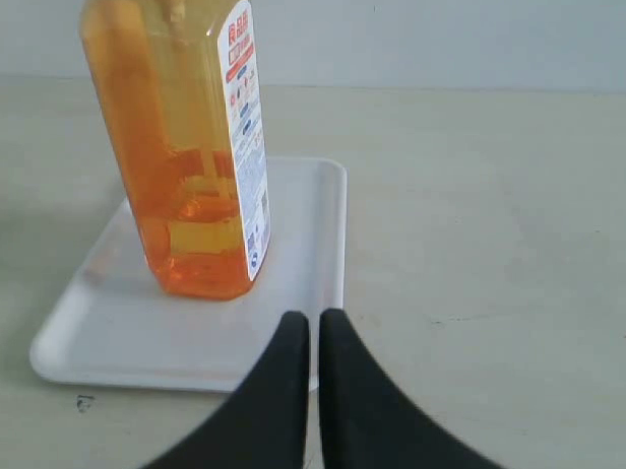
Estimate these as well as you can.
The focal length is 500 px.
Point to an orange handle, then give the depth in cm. I can't see the orange handle here.
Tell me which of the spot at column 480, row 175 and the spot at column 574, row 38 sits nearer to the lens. The spot at column 480, row 175.
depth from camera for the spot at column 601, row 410 ~28.6 centimeters.
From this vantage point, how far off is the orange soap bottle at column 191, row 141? ~26.2 centimeters.
